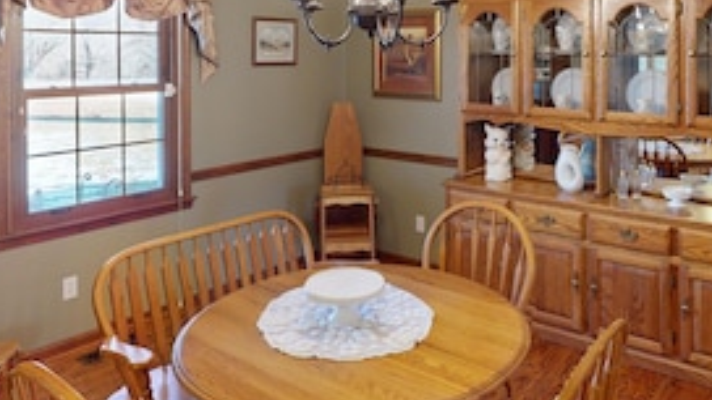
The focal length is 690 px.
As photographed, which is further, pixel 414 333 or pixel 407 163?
pixel 407 163

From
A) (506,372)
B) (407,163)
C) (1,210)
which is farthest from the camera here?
(407,163)

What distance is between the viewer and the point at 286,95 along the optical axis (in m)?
4.63

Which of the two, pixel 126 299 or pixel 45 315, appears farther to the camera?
pixel 45 315

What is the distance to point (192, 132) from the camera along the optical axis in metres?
4.11

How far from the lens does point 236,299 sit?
2.45 metres

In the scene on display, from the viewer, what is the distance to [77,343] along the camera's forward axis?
376 cm

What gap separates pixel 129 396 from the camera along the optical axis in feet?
7.56

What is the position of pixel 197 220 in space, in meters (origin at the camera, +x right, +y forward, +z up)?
(-0.93, 4.21, -0.10)

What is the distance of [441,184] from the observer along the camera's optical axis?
4562 millimetres

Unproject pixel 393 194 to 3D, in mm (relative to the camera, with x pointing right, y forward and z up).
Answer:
(282, 4851, 59)

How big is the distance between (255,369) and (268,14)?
300 cm

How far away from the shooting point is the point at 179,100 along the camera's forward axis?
4.02 m

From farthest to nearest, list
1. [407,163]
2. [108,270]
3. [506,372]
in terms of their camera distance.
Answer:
[407,163] > [108,270] > [506,372]

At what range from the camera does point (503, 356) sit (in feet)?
6.36

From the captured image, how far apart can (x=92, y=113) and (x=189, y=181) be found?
2.23ft

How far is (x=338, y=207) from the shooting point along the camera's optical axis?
477 centimetres

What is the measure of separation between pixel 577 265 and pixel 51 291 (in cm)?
265

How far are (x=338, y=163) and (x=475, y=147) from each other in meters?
1.09

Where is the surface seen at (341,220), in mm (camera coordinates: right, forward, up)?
(-83, 4759, -120)

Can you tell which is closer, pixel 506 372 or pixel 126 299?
pixel 506 372

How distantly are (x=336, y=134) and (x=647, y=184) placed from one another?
84.5 inches

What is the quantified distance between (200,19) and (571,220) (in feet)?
7.74
